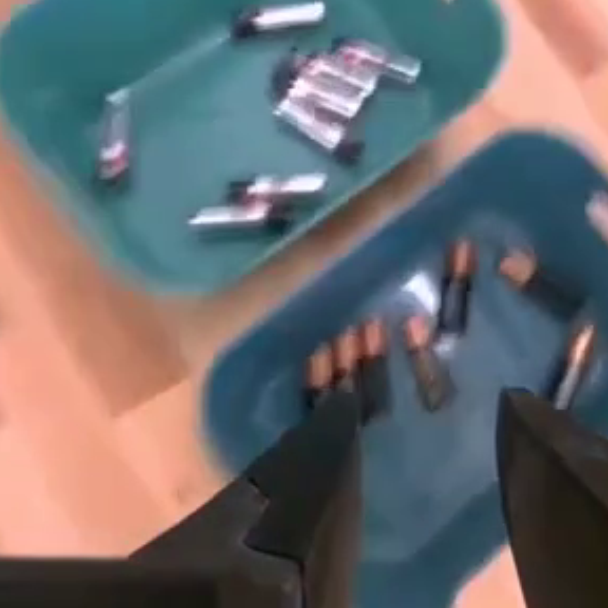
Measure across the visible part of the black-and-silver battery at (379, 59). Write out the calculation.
Physical size ~ 4.9 cm
Edges: (332, 42), (419, 74)
Size in pixels = sqrt((419 - 332)**2 + (74 - 42)**2) = 93 px
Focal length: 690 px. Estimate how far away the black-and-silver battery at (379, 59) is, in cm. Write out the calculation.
Depth = focal length * physical size / size in pixels = 690 * 4.9 / 93 = 36.4 cm
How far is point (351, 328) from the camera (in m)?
0.343
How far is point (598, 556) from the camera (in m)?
0.067
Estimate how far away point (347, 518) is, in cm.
8.7
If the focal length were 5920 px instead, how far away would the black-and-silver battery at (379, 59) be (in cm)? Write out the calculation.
Depth = focal length * physical size / size in pixels = 5920 * 4.9 / 93 = 311.9 cm
